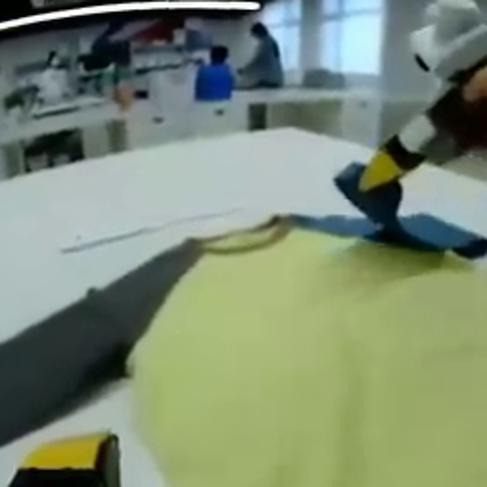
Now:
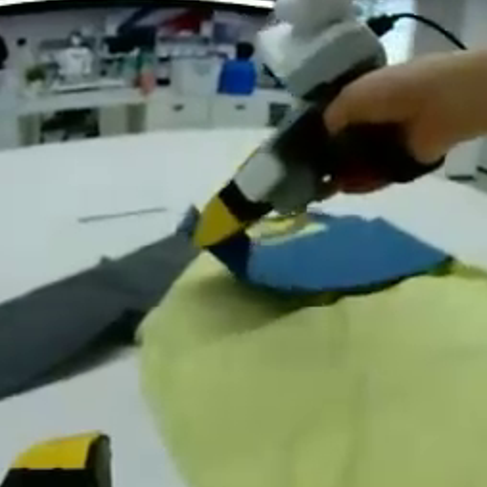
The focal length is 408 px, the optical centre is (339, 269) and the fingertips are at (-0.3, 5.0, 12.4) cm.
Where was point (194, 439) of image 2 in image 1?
[191, 463]
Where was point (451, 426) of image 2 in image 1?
[447, 426]
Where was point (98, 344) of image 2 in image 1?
[88, 382]
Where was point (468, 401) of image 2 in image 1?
[463, 398]
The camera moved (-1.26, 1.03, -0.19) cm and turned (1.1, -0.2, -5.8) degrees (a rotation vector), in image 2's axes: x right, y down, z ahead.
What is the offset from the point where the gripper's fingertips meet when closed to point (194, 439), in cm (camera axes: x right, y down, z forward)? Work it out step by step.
Match in image 1: (191, 463)
Lens distortion: too large to triangulate
Estimated depth: about 20.1 cm
Right of the camera: about -8.0 cm
Down from the camera: about 9.4 cm
Offset = (right, down, depth) - fingertips = (-8.0, 9.4, 20.1) - (-0.3, 5.0, 12.4) = (-7.7, 4.4, 7.7) cm
Between the fingers? no
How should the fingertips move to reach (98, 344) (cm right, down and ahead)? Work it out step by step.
Match in image 1: (88, 382)
Lens distortion: too large to triangulate
Estimated depth: about 25.6 cm
Right of the camera: about -17.5 cm
Down from the camera: about 5.4 cm
Offset = (right, down, depth) - fingertips = (-17.5, 5.4, 25.6) - (-0.3, 5.0, 12.4) = (-17.2, 0.4, 13.2) cm
Between the fingers? no
